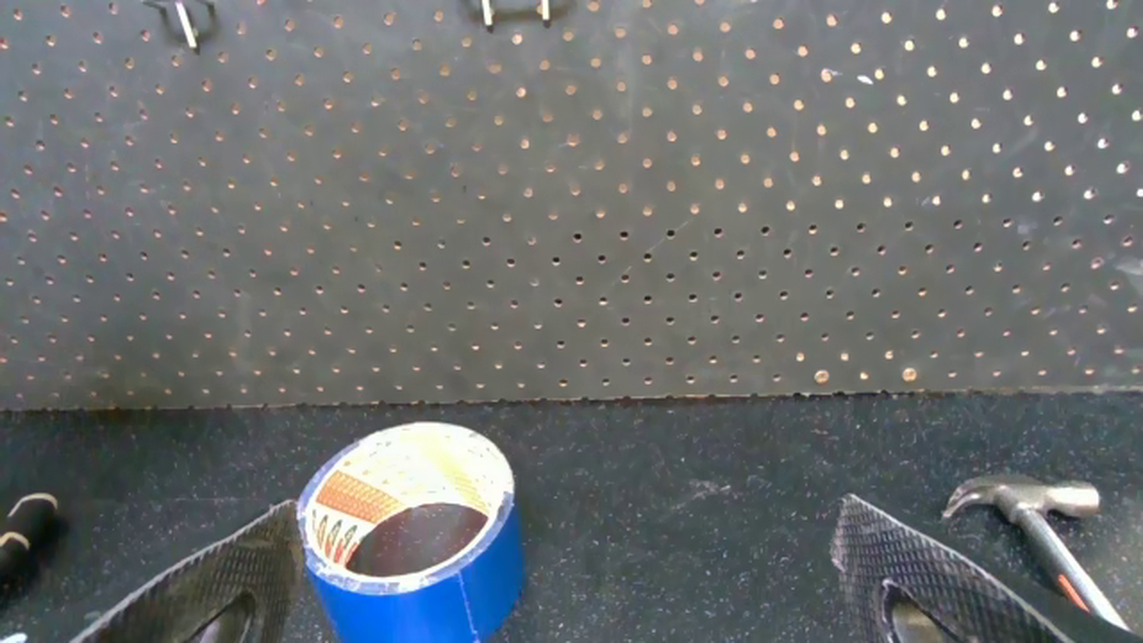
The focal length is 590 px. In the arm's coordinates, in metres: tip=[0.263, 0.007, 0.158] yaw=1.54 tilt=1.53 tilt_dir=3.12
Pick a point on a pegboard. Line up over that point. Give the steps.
Pegboard: at (665, 197)
Spot straight below the gripper: below the picture
Error right in the picture ~ 0.046 m
Error up in the picture ~ 0.239 m
Picture right, in the arm's axes = (cos(yaw), sin(yaw)) = (cos(1.54), sin(1.54)) = (0.031, 1.000)
Picture up, in the arm's axes = (-sin(yaw), cos(yaw)) = (-1.000, 0.031)
Move = error right * picture right + error up * picture up = 0.046 * (0.031, 1.000) + 0.239 * (-1.000, 0.031) = (-0.238, 0.053) m
Goal = tip + move = (0.263, 0.007) + (-0.238, 0.053) = (0.025, 0.060) m
Distance to move = sqrt((-0.238)**2 + 0.053**2) = 0.244 m
Already lined up (within 0.02 m)? 0.244 >= 0.02, so no
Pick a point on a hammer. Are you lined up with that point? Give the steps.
Hammer: at (1026, 497)
Spot straight below the gripper: below the picture
Error right in the picture ~ 0.198 m
Error up in the picture ~ 0.123 m
Picture right, in the arm's axes = (cos(yaw), sin(yaw)) = (cos(1.54), sin(1.54)) = (0.031, 1.000)
Picture up, in the arm's axes = (-sin(yaw), cos(yaw)) = (-1.000, 0.031)
Move = error right * picture right + error up * picture up = 0.198 * (0.031, 1.000) + 0.123 * (-1.000, 0.031) = (-0.117, 0.202) m
Goal = tip + move = (0.263, 0.007) + (-0.117, 0.202) = (0.146, 0.209) m
Distance to move = sqrt((-0.117)**2 + 0.202**2) = 0.233 m
Lined up (within 0.02 m)? 0.233 >= 0.02, so no
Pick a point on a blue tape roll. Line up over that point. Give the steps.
Blue tape roll: at (447, 604)
Spot straight below the gripper: below the picture
Error right in the picture ~ -0.054 m
Error up in the picture ~ 0.065 m
Picture right, in the arm's axes = (cos(yaw), sin(yaw)) = (cos(1.54), sin(1.54)) = (0.031, 1.000)
Picture up, in the arm's axes = (-sin(yaw), cos(yaw)) = (-1.000, 0.031)
Move = error right * picture right + error up * picture up = -0.054 * (0.031, 1.000) + 0.065 * (-1.000, 0.031) = (-0.067, -0.052) m
Goal = tip + move = (0.263, 0.007) + (-0.067, -0.052) = (0.196, -0.045) m
Distance to move = sqrt((-0.067)**2 + (-0.052)**2) = 0.085 m
Already lined up (within 0.02 m)? 0.085 >= 0.02, so no
